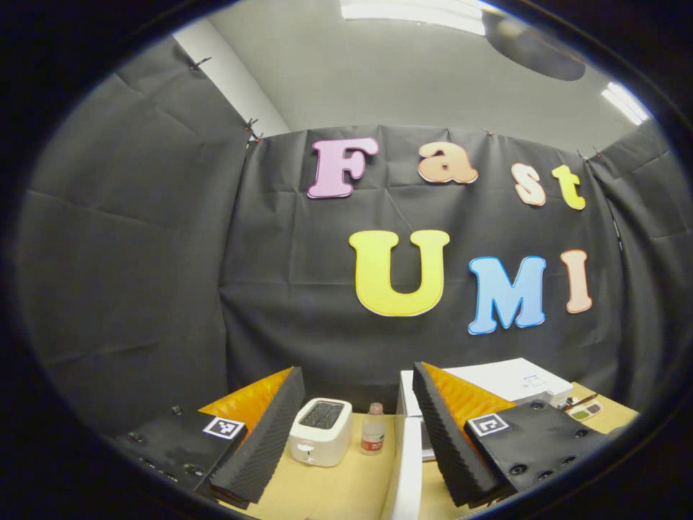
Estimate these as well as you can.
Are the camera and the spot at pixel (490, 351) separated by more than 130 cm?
no
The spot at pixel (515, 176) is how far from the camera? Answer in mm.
792 mm
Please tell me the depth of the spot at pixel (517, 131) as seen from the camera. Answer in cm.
163.2 cm
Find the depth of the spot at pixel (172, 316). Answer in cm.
55.2 cm
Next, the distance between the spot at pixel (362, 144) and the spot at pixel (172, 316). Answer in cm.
108.1 cm
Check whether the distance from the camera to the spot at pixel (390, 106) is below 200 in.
yes
